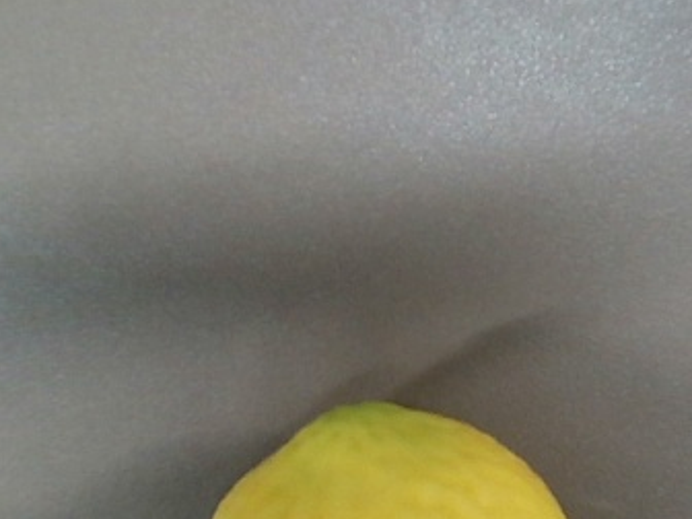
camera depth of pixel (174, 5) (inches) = 5.8
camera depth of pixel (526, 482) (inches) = 4.9
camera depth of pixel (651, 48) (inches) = 5.5
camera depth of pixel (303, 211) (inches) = 5.9
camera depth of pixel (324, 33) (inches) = 5.7
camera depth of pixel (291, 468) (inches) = 5.0
